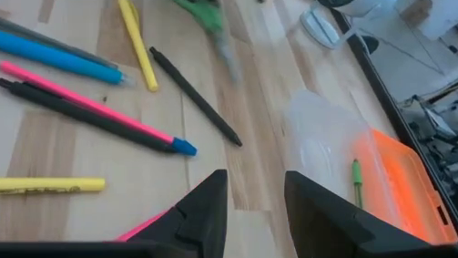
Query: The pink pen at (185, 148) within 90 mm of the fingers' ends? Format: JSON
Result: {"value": false}
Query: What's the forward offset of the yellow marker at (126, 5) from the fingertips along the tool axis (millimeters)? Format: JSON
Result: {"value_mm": 267}
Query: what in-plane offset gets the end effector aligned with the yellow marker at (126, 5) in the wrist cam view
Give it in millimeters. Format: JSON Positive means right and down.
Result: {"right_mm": -129, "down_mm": -71}
